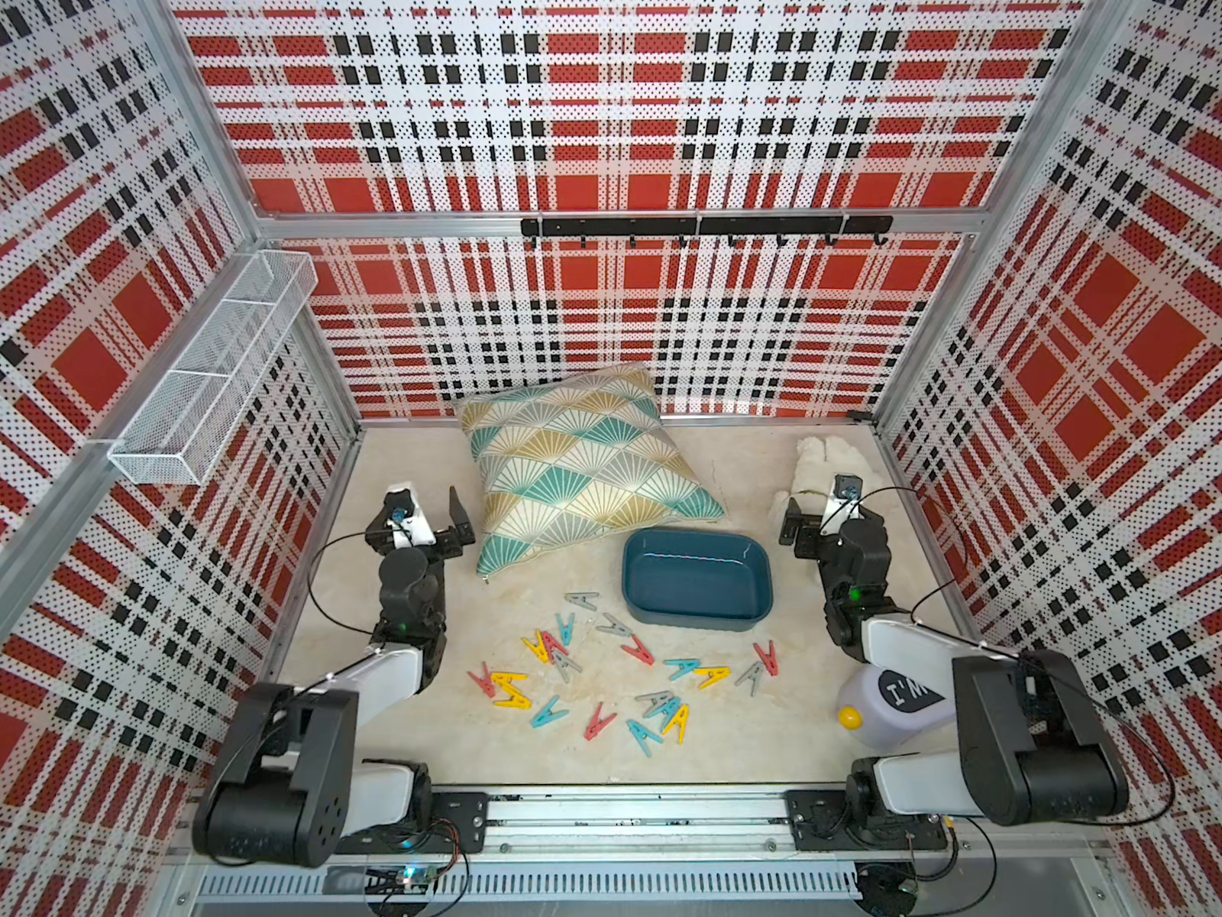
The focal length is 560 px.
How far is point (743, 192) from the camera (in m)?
0.901
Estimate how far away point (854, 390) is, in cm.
122.6
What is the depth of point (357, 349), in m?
1.140
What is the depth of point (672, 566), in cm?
100.6
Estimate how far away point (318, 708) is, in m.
0.457
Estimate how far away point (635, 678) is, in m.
0.887
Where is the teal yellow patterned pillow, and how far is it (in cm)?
(571, 460), 95.9 cm
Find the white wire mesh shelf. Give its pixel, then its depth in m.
(214, 380), 0.766 m
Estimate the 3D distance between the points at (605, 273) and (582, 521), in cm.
45.5
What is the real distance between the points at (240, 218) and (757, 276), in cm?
87.2
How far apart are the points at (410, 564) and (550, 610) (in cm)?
34.6
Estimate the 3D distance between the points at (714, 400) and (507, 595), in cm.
65.0
